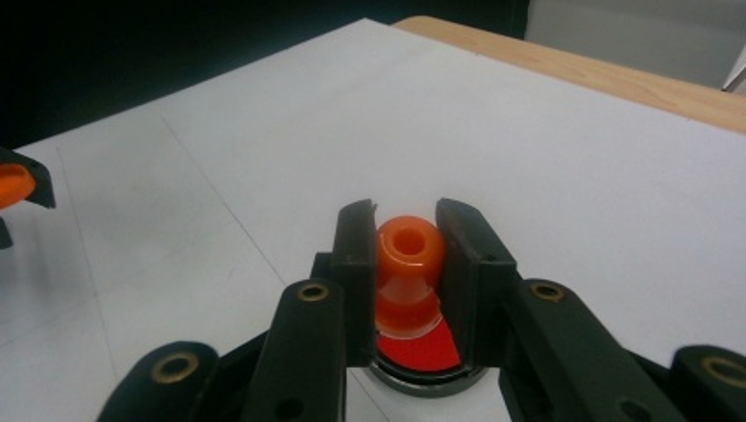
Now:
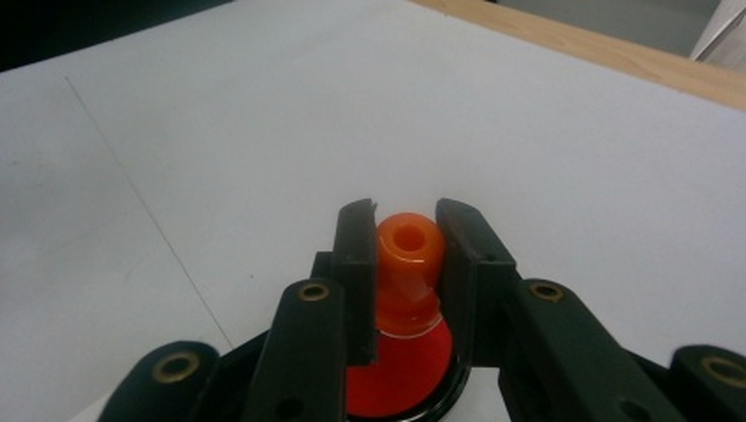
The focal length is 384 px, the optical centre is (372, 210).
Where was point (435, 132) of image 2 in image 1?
[468, 159]
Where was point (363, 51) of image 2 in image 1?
[405, 90]
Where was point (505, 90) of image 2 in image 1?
[529, 122]
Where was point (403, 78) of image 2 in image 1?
[440, 112]
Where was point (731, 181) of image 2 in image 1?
[727, 199]
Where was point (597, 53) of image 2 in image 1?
[616, 84]
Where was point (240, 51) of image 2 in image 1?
[300, 92]
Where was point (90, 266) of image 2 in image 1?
[201, 266]
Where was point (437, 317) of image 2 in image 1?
on the gripper
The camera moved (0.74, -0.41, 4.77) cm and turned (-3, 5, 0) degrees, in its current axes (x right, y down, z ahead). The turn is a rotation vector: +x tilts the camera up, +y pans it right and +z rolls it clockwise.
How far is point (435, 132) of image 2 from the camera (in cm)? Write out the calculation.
Match in image 1: (468, 159)
Lens distortion: small
With the camera's turn undone = (468, 159) rotated by (3, -5, 0) degrees = (434, 139)
Disparity in y = 139 − 132 = 7 px, too small to triangulate
Depth by eye ≈ 23.4 cm
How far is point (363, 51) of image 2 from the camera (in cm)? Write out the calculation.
Match in image 1: (405, 90)
Lens distortion: small
With the camera's turn undone = (405, 90) rotated by (3, -5, 0) degrees = (372, 68)
Disparity in y = 68 − 51 = 17 px
Pixels from centre = 68 − 210 = -142 px
Depth = (focal length × move down − pixels from centre × move ahead) ÷ disparity = (384 × (-0.41) − (-142) × 4.77) ÷ 17 = (-157.44 − (-677.34)) ÷ 17 = 519.9 ÷ 17 = 30.6 cm
